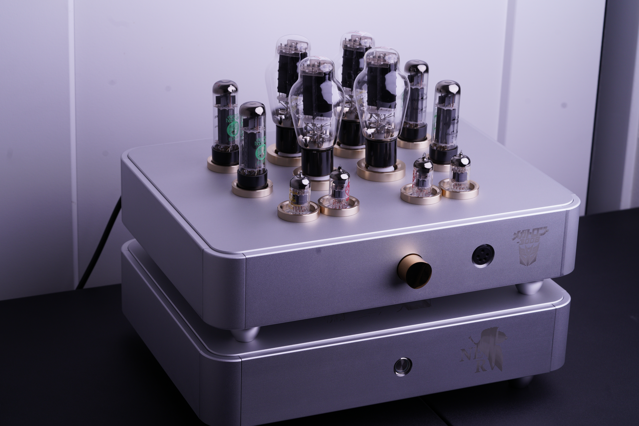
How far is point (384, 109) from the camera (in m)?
1.722
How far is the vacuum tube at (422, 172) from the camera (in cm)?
175.2
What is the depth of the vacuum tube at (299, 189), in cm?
165.5
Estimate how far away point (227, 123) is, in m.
1.790
